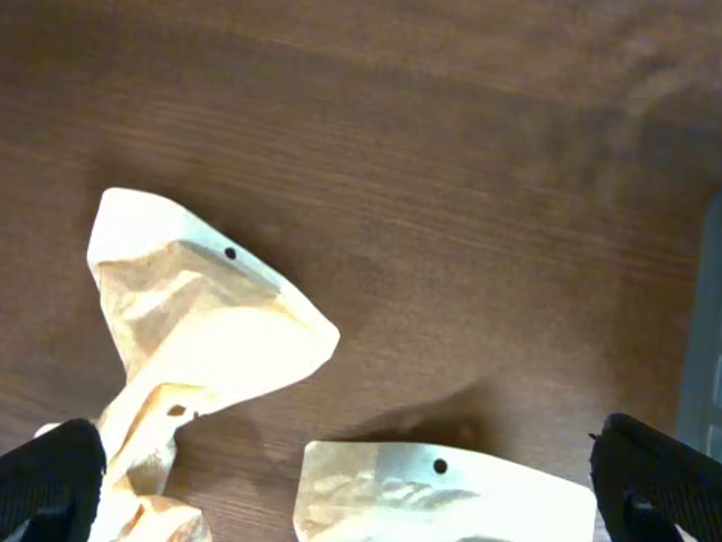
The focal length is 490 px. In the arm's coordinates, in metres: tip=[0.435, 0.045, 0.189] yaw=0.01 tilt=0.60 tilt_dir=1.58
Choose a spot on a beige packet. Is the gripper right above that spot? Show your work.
Beige packet: at (223, 336)
Where the gripper would land: (358, 375)
Offset right in the image ≈ -0.070 m
Offset up in the image ≈ 0.022 m
Image right, in the arm's axes = (cos(yaw), sin(yaw)) = (cos(0.01), sin(0.01)) = (1.000, 0.010)
Image up, in the arm's axes = (-sin(yaw), cos(yaw)) = (-0.010, 1.000)
Move = offset right * image right + offset up * image up = -0.070 * (1.000, 0.010) + 0.022 * (-0.010, 1.000) = (-0.070, 0.021) m
New position = tip + move = (0.435, 0.045) + (-0.070, 0.021) = (0.365, 0.066) m
Length of the move = sqrt((-0.070)^2 + 0.021^2) = 0.073 m
Lined up (within 0.02 m)? 0.073 >= 0.02, so no
